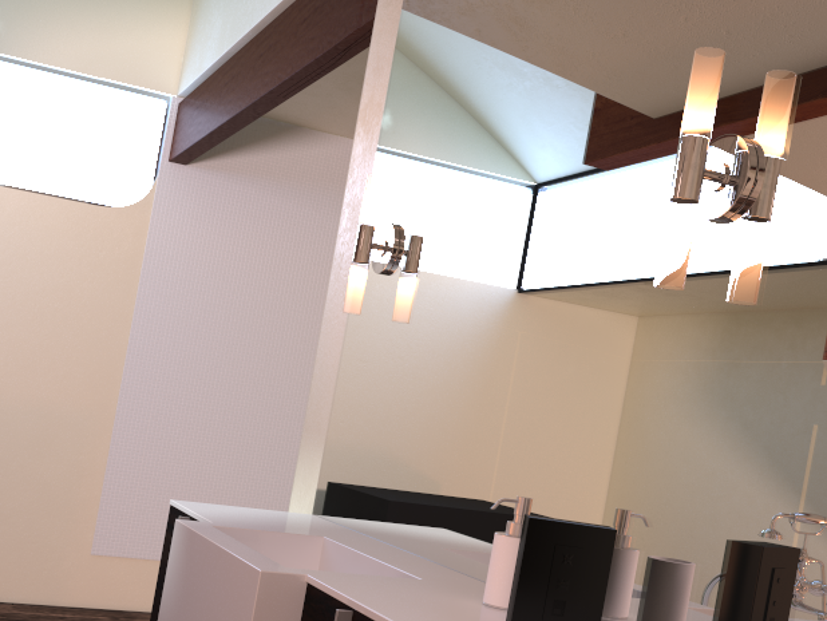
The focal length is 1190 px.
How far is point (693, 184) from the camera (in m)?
1.598
